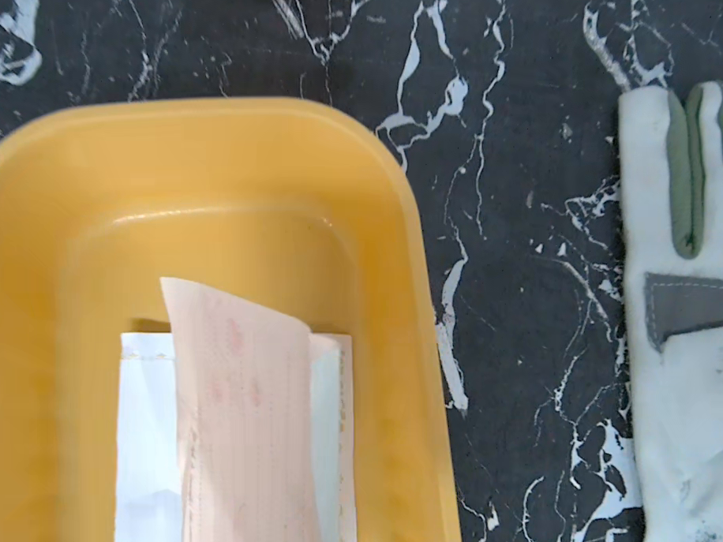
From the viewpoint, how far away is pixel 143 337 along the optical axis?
22.3 cm

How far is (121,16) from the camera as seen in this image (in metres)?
0.272

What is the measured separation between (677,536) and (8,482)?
283mm

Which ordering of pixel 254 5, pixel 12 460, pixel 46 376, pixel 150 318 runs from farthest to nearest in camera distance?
pixel 254 5
pixel 150 318
pixel 46 376
pixel 12 460

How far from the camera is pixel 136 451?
0.690 feet

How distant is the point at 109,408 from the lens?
218 millimetres

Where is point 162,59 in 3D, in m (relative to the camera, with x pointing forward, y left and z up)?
(0.270, 0.100, 0.097)

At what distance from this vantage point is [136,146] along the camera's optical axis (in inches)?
8.01

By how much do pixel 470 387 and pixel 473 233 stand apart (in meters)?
0.072

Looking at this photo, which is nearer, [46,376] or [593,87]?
[46,376]

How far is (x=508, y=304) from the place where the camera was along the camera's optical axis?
265mm

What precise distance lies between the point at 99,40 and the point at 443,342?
220mm

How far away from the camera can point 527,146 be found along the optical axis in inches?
11.30

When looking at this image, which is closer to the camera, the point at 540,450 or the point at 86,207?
the point at 86,207

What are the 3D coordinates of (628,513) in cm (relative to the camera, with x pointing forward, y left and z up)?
(24.9, -12.6, -10.8)

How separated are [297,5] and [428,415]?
21.2 cm

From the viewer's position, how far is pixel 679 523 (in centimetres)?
24.4

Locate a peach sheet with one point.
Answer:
[249, 429]
